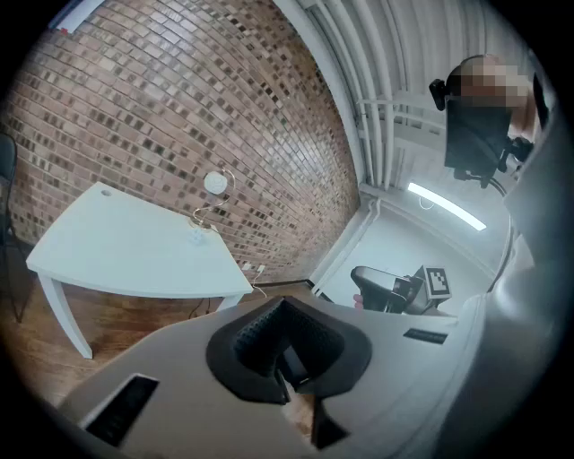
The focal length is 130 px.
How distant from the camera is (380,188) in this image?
234.3 cm

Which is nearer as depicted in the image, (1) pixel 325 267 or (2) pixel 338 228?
(2) pixel 338 228

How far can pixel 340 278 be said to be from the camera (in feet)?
9.051

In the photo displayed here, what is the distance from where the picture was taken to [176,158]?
0.614m

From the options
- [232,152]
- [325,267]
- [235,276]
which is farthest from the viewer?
[325,267]

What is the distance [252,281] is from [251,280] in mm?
54

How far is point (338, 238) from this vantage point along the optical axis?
325.3 cm

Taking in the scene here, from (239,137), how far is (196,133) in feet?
0.917

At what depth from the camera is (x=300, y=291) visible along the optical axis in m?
2.683

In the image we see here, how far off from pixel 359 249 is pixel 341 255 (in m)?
0.431

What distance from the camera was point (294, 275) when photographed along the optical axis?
2.605m

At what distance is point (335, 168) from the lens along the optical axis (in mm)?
1678

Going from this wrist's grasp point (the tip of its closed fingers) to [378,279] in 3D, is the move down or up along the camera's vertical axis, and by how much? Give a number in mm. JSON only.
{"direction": "down", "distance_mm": 43}

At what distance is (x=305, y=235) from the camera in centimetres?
202.0

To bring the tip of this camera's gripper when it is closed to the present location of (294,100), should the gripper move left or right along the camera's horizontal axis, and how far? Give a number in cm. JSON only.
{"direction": "right", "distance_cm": 8.3}

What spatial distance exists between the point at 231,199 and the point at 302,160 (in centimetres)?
77.4

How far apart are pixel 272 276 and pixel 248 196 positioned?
1.394 meters

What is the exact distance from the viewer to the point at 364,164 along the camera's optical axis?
226.5cm

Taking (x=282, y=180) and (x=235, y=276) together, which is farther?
(x=282, y=180)

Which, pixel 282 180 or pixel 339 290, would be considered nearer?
pixel 282 180

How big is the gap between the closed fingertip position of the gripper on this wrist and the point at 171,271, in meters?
0.502

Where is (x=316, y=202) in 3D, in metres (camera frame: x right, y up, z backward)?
(0.438, 0.318, -1.763)

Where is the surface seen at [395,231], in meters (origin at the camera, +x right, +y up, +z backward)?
(2.529, -0.133, -2.525)

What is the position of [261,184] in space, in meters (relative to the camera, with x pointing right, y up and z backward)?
(-0.183, 0.350, -1.098)

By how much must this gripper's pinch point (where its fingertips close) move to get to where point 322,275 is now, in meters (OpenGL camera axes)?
(0.962, -1.188, -3.066)

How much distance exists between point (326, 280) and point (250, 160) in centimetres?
284.1

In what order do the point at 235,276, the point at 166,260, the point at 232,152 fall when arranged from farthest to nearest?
the point at 232,152
the point at 235,276
the point at 166,260
